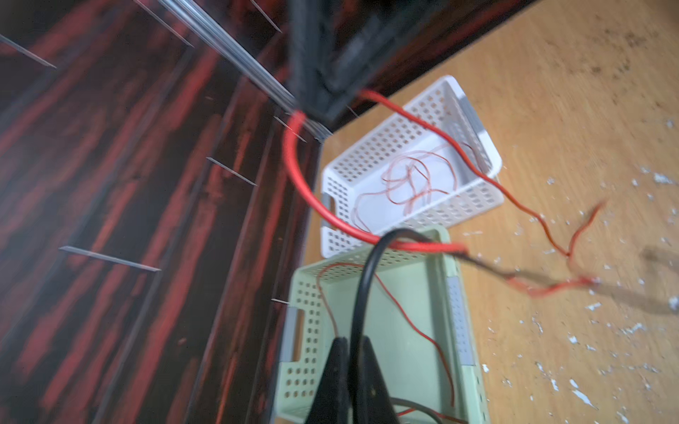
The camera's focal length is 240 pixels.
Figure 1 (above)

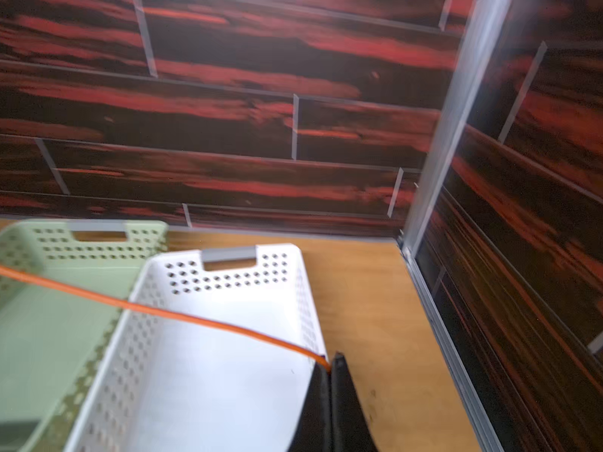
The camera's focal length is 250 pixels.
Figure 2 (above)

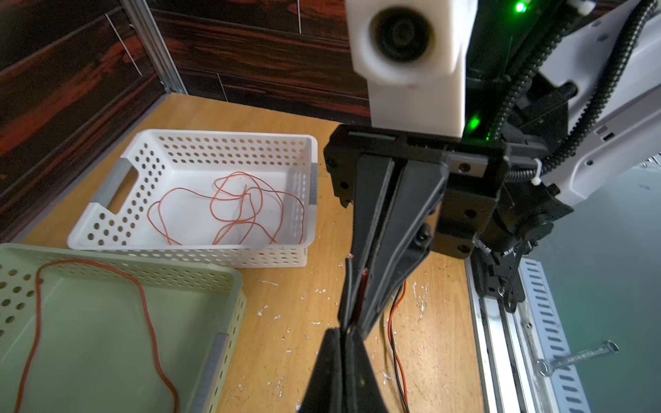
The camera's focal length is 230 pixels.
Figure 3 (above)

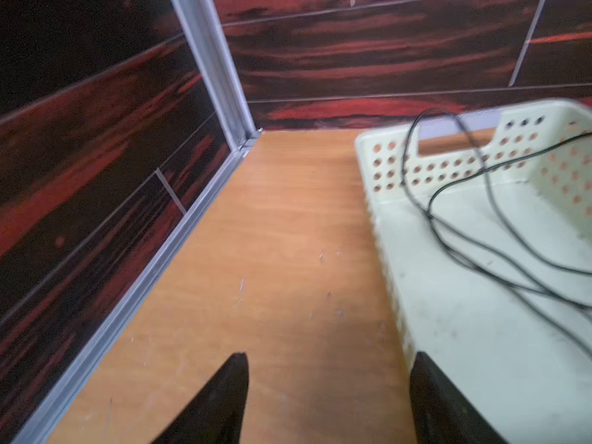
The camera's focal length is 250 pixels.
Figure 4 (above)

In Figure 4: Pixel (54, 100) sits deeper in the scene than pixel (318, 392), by 9.4 cm.
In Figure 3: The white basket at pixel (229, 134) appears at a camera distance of 39.6 cm.
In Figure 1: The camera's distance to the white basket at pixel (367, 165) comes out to 51.8 cm.
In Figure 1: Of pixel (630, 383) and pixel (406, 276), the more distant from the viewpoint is pixel (406, 276).
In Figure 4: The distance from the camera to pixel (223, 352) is 21.9 cm.
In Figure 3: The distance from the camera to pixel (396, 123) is 13.2 cm.
